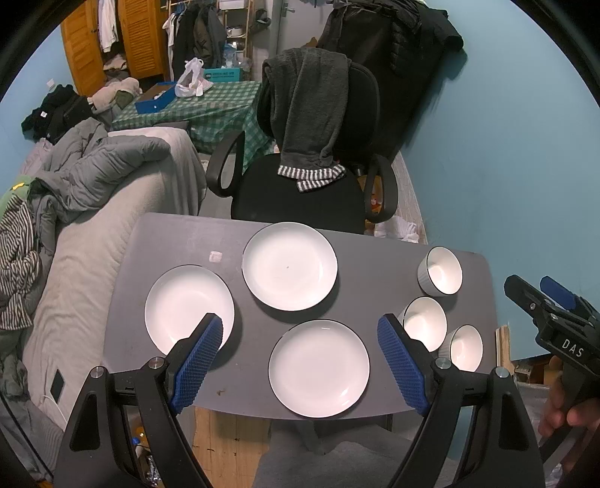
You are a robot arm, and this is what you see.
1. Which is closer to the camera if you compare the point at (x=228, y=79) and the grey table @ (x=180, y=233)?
the grey table @ (x=180, y=233)
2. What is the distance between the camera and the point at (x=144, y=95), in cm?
~104.7 centimetres
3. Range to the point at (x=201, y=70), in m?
~1.178 metres
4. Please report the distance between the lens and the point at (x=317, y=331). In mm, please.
~373 millimetres
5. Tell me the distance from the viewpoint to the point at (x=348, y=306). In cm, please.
~41.8 centimetres
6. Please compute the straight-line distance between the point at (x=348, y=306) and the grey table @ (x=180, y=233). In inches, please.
~14.6 inches
